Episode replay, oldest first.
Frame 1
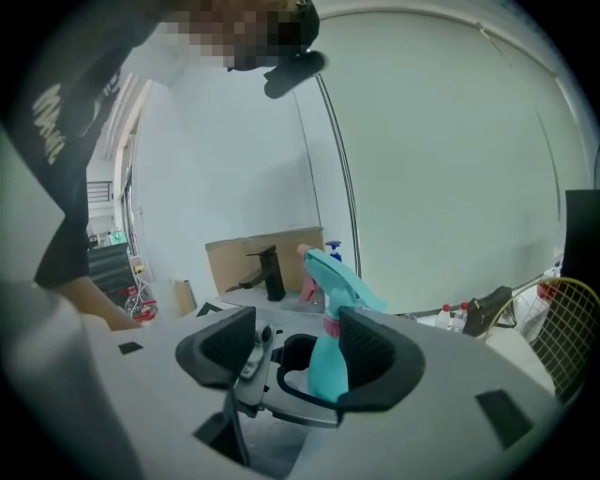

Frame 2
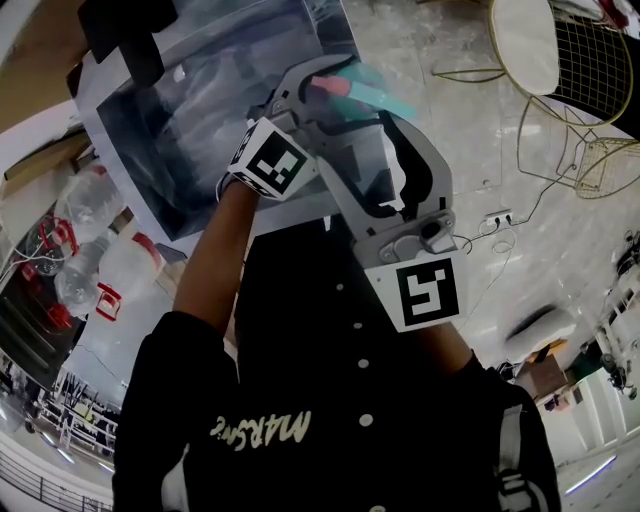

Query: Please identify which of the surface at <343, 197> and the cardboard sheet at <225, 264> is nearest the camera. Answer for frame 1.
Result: the surface at <343, 197>
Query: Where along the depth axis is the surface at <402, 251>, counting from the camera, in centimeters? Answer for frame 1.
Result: 54 centimetres
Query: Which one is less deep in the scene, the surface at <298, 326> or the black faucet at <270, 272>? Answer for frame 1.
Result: the surface at <298, 326>
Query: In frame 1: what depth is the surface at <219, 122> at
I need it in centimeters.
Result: 54 centimetres
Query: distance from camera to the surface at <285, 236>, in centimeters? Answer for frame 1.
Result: 47 centimetres
